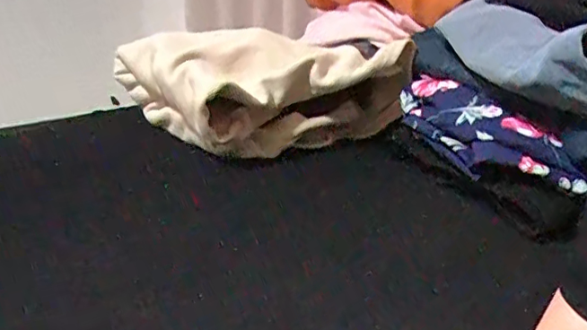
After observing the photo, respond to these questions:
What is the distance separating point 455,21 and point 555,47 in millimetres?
174

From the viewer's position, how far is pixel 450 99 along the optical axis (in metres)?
0.49

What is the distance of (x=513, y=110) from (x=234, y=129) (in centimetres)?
25.5

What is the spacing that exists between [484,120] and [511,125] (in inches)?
0.86

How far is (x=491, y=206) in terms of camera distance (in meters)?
0.43

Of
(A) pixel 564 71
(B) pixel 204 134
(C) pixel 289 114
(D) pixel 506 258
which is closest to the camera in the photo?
(A) pixel 564 71

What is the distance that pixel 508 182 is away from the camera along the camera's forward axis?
43.0 centimetres

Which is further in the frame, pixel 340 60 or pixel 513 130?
pixel 340 60

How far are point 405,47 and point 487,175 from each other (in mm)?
175

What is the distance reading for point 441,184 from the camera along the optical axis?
460 mm

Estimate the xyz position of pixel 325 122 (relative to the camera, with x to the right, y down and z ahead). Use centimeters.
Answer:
(3.5, -4.7, 58.4)

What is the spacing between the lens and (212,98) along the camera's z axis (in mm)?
481

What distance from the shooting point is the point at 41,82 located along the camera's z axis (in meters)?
0.58

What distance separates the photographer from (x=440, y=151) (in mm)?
468

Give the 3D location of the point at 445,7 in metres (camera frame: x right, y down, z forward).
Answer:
(0.170, -0.176, 0.590)

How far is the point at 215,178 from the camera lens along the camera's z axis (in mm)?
547

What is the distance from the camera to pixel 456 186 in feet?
1.48

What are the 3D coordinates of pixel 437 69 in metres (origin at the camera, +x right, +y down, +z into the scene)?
(0.142, -0.094, 0.522)

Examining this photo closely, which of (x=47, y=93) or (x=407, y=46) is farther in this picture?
(x=47, y=93)

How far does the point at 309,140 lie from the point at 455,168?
0.18 metres

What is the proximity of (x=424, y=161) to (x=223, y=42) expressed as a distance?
0.758 ft

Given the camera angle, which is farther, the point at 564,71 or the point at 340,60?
the point at 340,60

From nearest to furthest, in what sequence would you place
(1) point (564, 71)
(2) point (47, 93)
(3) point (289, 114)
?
(1) point (564, 71), (3) point (289, 114), (2) point (47, 93)
